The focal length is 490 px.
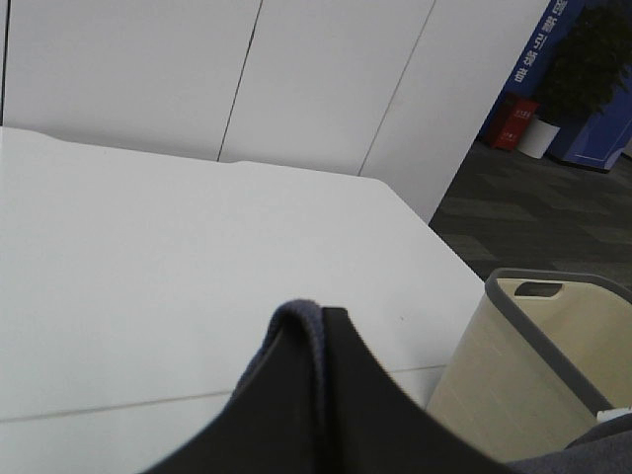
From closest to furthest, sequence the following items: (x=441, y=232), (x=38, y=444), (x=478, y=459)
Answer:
(x=478, y=459) < (x=38, y=444) < (x=441, y=232)

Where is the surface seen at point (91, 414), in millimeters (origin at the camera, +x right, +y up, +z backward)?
(-215, -192, -476)

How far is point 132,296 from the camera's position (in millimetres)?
626

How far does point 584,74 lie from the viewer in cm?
487.6

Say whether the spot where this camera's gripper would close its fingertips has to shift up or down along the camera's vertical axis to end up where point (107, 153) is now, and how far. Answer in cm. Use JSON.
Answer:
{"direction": "up", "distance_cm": 14.8}

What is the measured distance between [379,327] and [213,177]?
459mm

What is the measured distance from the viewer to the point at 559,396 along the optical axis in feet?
1.460

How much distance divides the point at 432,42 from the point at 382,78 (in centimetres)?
15.1

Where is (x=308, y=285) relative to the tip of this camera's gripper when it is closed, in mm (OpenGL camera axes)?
(-9, -80, -653)

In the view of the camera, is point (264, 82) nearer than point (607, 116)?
Yes

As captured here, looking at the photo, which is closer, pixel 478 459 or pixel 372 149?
pixel 478 459

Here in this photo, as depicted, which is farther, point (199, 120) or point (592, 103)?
point (592, 103)

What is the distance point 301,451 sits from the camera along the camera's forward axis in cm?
6.4

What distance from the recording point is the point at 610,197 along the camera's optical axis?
16.419 ft

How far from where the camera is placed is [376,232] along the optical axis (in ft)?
3.323

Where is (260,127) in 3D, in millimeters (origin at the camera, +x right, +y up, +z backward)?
(-122, 199, -1104)

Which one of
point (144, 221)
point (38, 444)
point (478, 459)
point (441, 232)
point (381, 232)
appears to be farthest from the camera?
point (441, 232)

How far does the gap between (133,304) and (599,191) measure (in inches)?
215.44

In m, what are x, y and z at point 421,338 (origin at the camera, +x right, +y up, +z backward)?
(0.165, -0.189, -0.754)

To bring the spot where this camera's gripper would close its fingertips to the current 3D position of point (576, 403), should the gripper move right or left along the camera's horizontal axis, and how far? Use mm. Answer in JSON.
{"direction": "right", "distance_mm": 229}

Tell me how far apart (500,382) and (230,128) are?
2.537ft

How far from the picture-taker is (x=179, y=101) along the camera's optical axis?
998mm

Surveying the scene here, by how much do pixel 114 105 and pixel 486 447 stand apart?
84.9cm

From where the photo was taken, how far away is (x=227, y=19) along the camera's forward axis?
0.950 metres

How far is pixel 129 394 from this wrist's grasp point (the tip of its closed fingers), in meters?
0.457

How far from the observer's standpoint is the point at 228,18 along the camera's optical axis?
0.950 metres

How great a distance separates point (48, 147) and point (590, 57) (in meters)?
5.244
